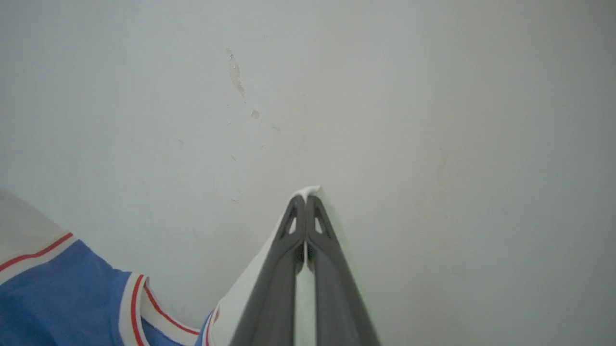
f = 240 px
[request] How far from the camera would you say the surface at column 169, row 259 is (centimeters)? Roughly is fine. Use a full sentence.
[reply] The distance between the lens and the surface at column 169, row 259 is 58 cm.
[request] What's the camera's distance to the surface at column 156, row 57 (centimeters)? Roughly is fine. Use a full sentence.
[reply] The z-distance from the camera to the surface at column 156, row 57 is 45 cm.
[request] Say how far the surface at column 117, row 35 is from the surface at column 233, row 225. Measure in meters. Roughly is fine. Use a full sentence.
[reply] Going straight from the surface at column 117, row 35 to the surface at column 233, row 225 covers 0.45 m.
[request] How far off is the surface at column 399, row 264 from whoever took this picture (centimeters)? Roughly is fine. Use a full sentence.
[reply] The surface at column 399, row 264 lies at roughly 44 cm from the camera.
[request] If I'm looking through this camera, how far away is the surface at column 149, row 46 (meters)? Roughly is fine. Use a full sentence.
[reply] Looking through the camera, the surface at column 149, row 46 is about 0.45 m away.
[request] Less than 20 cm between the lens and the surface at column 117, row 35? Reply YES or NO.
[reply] NO.
